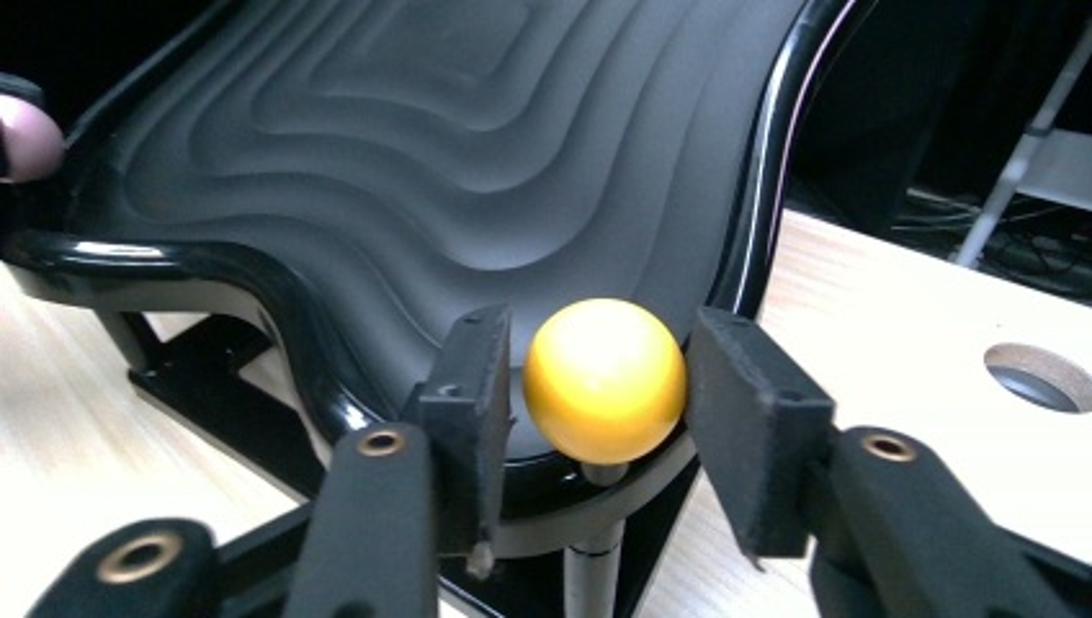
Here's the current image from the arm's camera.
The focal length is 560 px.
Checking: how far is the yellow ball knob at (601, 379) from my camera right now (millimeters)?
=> 85
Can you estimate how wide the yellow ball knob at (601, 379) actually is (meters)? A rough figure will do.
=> 0.03
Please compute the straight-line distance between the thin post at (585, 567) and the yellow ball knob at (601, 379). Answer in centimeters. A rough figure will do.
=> 6
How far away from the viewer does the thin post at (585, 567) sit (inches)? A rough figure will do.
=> 5
